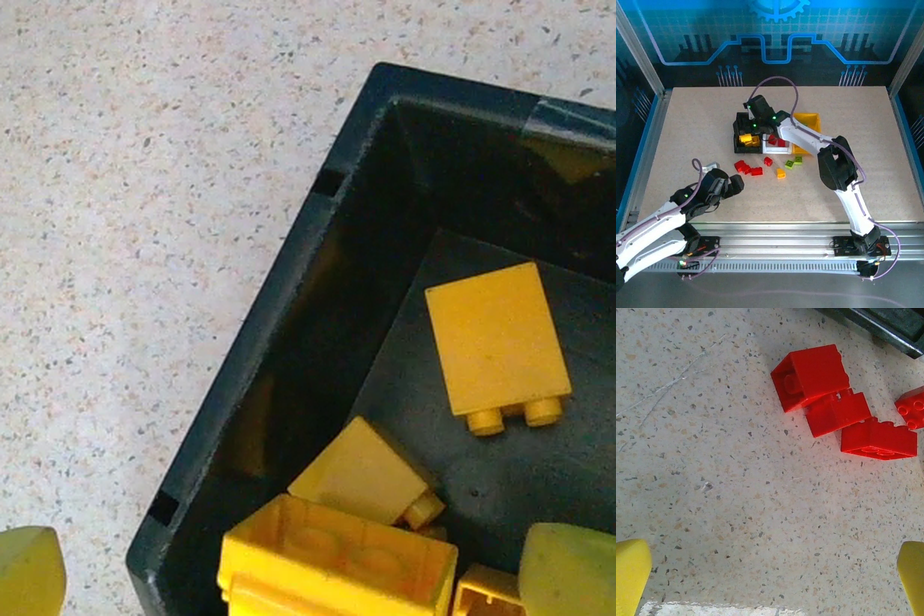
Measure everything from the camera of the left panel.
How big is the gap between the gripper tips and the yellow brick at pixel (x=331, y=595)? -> 35 mm.
